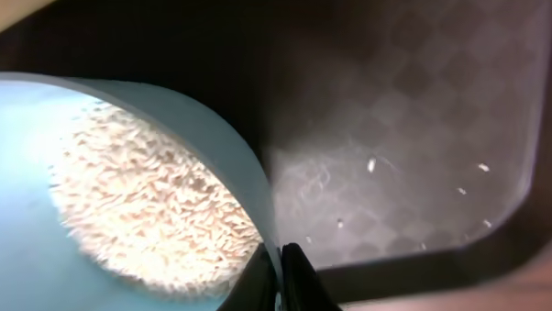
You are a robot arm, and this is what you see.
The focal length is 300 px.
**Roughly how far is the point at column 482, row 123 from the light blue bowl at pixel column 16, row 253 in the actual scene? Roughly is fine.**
Around 20 centimetres.

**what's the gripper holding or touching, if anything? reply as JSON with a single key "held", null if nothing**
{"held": "rim of the light blue bowl"}

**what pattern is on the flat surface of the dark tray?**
checkered diamond pattern

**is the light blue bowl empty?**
no, there's rice-like grain in it

